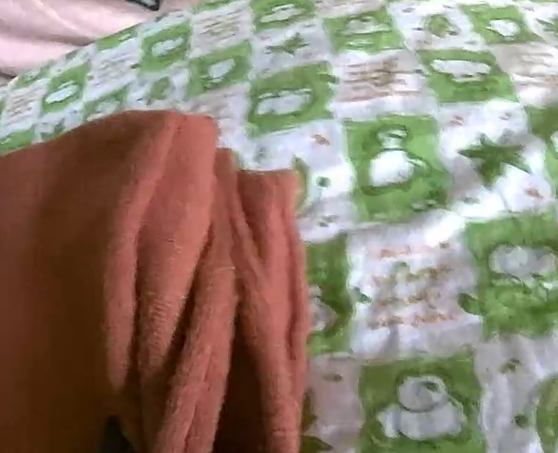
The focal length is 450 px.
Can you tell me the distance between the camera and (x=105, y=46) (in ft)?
0.984

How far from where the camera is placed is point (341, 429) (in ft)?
0.396

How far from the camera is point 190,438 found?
8.9cm

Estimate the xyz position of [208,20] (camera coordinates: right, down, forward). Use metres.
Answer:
(-0.038, -0.139, 0.276)

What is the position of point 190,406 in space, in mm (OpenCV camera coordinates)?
(-19, 39, 91)

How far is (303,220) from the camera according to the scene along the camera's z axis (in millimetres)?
171

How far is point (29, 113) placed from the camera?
29.0cm

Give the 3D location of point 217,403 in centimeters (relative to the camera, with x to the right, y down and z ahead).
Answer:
(-1.3, 4.1, 9.7)

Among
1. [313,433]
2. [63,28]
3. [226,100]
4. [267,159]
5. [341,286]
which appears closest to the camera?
[313,433]

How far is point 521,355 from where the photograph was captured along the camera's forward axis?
0.384 feet

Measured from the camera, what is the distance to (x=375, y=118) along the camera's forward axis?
182mm

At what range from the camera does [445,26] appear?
209 mm

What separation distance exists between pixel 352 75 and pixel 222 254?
0.120 m

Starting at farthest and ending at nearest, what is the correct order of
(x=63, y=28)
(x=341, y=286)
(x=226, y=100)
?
(x=63, y=28) → (x=226, y=100) → (x=341, y=286)

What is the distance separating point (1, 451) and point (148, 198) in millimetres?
97

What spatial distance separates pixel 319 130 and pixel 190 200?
3.07 inches

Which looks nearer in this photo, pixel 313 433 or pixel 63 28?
pixel 313 433

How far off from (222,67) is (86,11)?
0.159 metres

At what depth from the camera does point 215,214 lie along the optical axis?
0.136 metres

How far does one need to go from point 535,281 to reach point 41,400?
16.5 centimetres

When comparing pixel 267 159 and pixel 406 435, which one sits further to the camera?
pixel 267 159

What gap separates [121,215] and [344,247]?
0.078 meters

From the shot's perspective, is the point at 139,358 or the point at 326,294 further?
the point at 326,294
